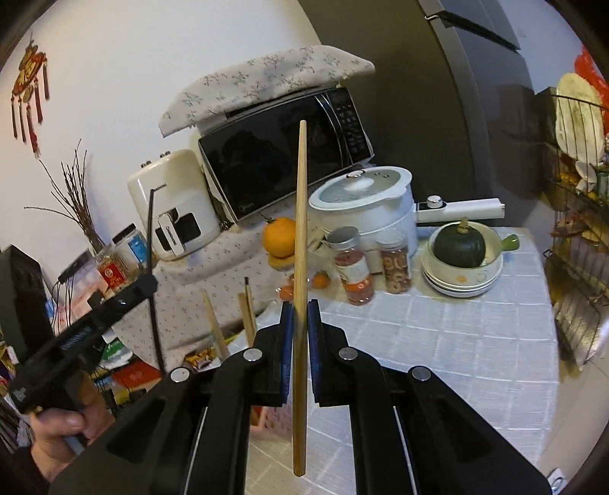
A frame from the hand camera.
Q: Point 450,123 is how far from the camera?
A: 0.481 m or so.
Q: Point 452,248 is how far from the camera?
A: 0.326 m or so.
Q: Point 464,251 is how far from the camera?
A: 0.311 m or so.
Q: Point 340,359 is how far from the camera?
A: 0.075 m or so.
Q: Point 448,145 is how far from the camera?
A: 0.531 m or so.
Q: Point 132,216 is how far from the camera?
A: 0.746 m or so.
